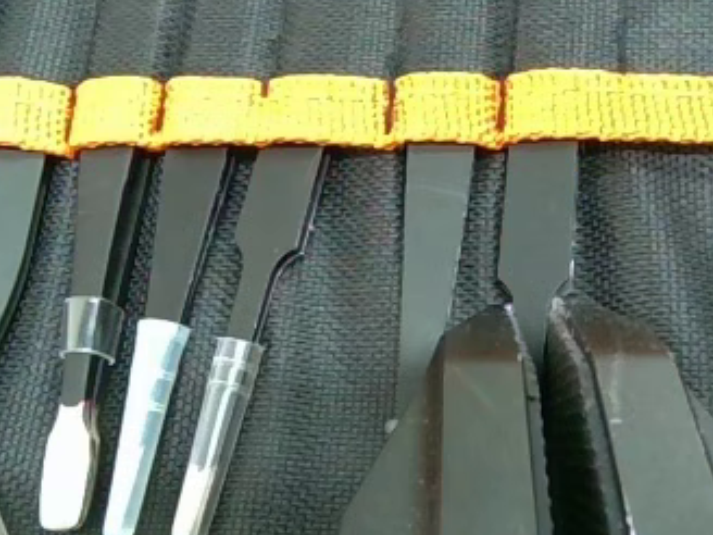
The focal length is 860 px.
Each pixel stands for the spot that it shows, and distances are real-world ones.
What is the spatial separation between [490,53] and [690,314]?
1.69 inches

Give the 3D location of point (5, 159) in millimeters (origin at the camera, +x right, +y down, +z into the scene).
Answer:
(-47, -15, 121)

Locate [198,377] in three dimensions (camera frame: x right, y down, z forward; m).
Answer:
(-0.019, 0.014, 0.111)

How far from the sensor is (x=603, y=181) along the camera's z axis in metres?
0.11

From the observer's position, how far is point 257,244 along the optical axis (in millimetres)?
111

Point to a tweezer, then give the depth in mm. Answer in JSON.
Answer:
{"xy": [535, 214], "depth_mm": 106}

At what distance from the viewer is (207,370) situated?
11.0 cm

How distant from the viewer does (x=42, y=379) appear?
113 millimetres

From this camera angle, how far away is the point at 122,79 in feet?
0.39

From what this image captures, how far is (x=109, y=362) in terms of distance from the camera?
0.11 m

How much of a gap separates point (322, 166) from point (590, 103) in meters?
0.04

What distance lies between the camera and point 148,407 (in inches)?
4.27

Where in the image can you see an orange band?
(701, 112)

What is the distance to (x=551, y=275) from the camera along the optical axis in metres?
0.10

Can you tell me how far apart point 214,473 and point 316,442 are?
0.01 metres
